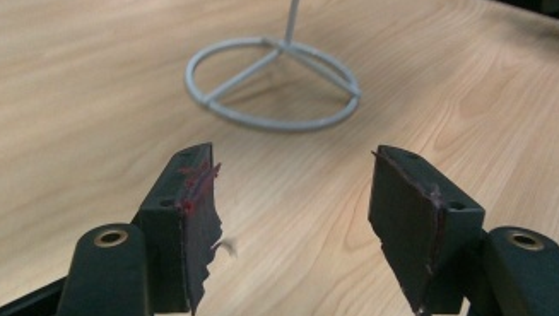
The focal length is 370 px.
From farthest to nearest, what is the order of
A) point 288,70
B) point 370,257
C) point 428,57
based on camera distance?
point 428,57, point 288,70, point 370,257

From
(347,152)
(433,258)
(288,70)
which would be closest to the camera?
(433,258)

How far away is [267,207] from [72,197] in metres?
0.101

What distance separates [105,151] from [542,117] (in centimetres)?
33.6

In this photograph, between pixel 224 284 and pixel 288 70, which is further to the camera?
pixel 288 70

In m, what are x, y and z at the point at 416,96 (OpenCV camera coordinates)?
(0.113, -0.051, 0.314)

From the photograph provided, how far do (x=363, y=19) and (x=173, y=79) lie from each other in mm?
256

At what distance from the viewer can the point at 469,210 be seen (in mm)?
74

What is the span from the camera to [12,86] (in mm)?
251

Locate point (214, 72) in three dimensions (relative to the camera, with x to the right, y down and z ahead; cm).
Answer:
(-5.3, -6.9, 30.0)

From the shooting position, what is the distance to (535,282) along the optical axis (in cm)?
6.0

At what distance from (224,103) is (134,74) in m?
0.079

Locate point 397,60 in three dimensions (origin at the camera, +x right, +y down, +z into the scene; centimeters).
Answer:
(11.2, -9.3, 36.2)

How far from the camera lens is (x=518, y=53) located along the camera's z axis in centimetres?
41.7

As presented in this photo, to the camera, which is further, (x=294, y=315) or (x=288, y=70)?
(x=288, y=70)

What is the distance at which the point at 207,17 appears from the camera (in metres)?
0.384

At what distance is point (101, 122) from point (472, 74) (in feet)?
1.079

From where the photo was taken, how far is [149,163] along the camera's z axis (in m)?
0.211

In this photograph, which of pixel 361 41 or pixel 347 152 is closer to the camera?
pixel 347 152

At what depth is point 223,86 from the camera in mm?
271

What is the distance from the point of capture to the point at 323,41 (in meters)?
0.376

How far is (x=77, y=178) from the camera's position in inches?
7.68
